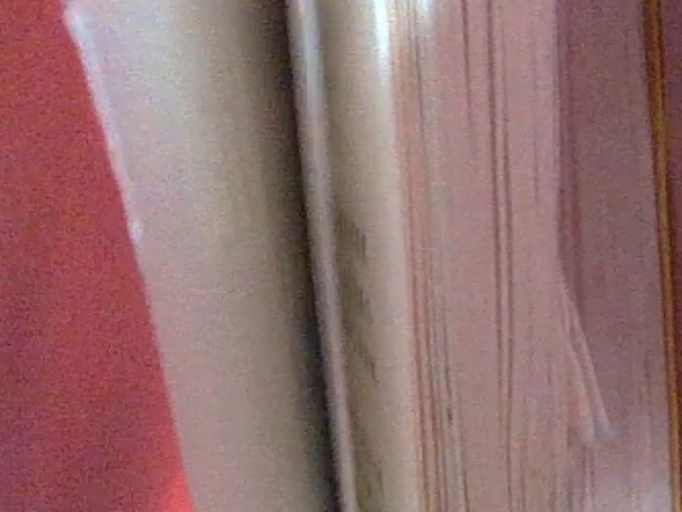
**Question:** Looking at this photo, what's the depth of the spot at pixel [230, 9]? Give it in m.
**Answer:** Roughly 0.06m.

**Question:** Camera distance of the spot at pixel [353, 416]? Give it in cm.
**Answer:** It's about 7cm away.

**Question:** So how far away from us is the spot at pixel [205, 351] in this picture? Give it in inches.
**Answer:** It's roughly 3in from the lens.

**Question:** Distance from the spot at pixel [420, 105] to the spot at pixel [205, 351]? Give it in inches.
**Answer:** roughly 1in

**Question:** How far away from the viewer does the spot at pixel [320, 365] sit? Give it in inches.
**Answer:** The camera is 3in from the spot at pixel [320, 365].

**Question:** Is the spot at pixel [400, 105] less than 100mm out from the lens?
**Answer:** Yes

